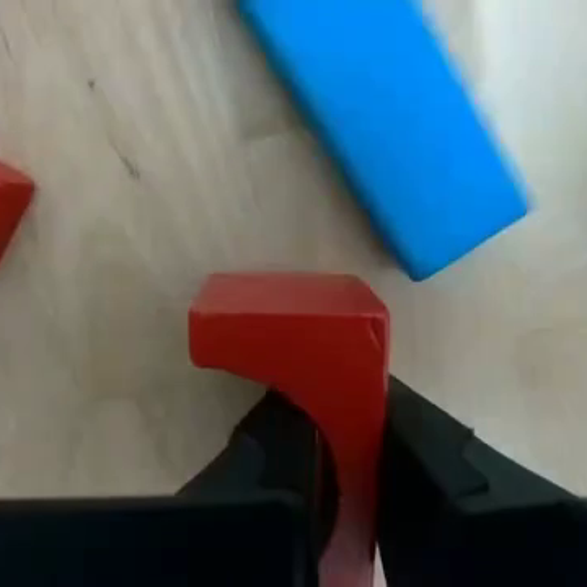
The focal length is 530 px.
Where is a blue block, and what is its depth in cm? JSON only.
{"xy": [359, 57], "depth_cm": 9.0}
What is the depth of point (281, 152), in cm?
10.8
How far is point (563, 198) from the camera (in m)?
0.109
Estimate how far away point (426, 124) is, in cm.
9.3
